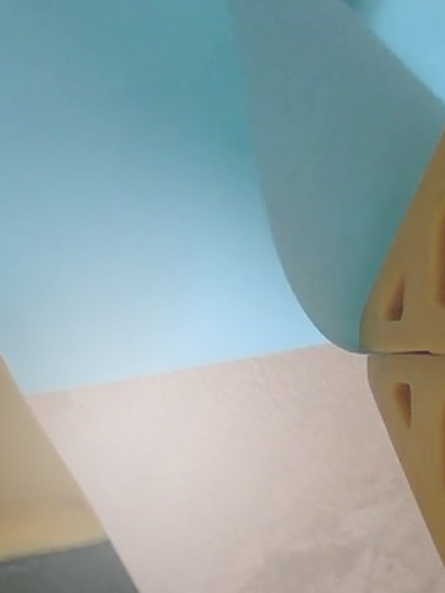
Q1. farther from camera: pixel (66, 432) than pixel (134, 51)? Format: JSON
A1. {"estimate": true}

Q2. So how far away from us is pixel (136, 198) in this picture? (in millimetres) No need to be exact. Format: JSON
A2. {"estimate_mm": 106}

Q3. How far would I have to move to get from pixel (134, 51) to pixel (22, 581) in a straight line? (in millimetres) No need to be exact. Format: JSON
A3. {"estimate_mm": 66}

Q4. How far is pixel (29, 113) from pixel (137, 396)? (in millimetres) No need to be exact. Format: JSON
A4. {"estimate_mm": 64}

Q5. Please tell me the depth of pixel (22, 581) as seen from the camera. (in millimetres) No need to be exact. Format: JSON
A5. {"estimate_mm": 70}

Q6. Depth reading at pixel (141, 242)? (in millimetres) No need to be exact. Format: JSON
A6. {"estimate_mm": 111}

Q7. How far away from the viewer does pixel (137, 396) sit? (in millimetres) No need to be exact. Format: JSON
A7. {"estimate_mm": 136}

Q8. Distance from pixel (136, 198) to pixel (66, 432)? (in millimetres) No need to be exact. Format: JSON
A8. {"estimate_mm": 54}

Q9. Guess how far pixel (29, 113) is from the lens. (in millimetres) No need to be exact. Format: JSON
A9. {"estimate_mm": 91}

